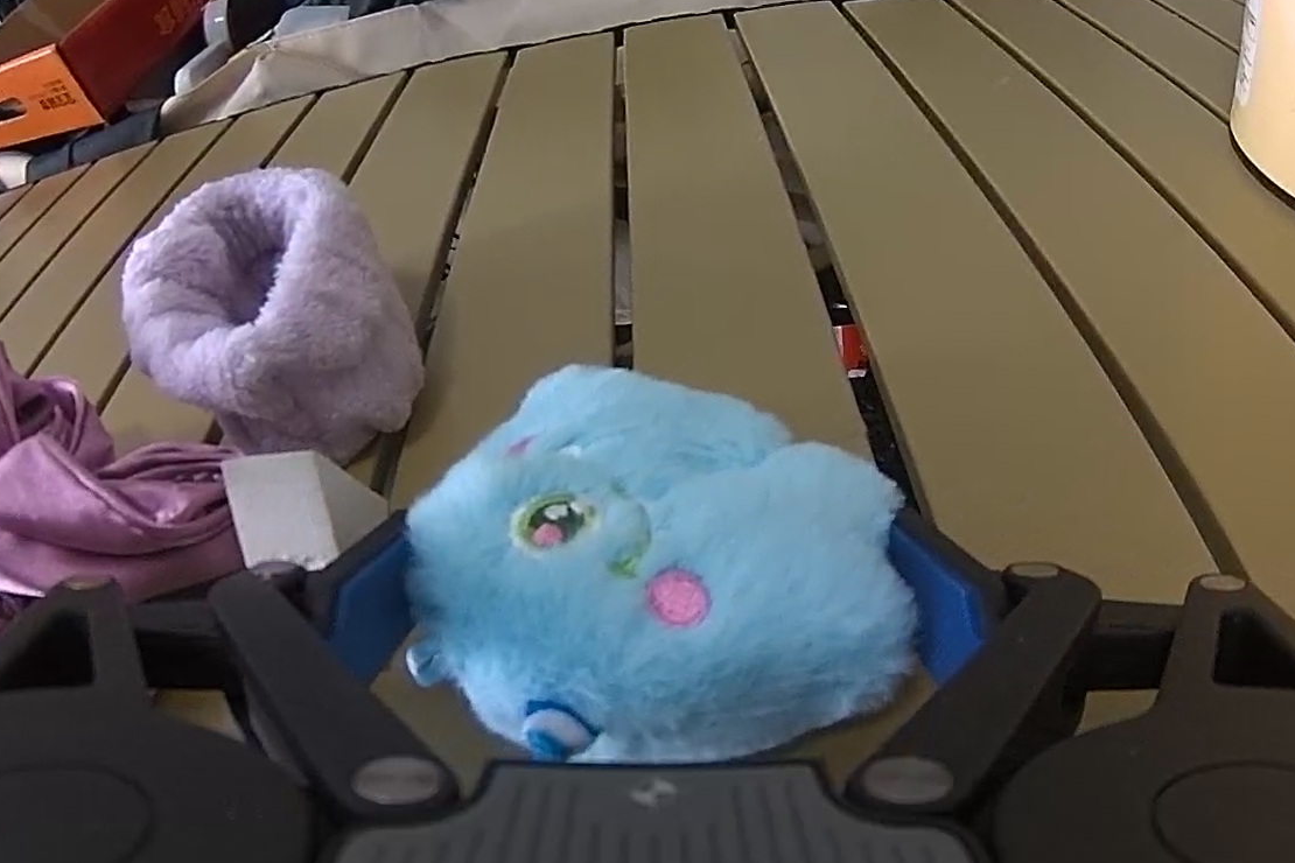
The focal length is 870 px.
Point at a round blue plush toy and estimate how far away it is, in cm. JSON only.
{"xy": [655, 570], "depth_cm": 11.3}
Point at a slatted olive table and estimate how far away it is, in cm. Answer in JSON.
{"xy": [1062, 296], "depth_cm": 22.1}
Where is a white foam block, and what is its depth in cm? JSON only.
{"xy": [281, 507], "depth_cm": 14.8}
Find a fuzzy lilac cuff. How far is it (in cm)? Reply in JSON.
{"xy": [268, 308], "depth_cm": 18.0}
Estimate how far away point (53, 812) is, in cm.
4.3
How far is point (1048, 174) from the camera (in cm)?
26.9
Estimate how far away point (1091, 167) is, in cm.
26.9
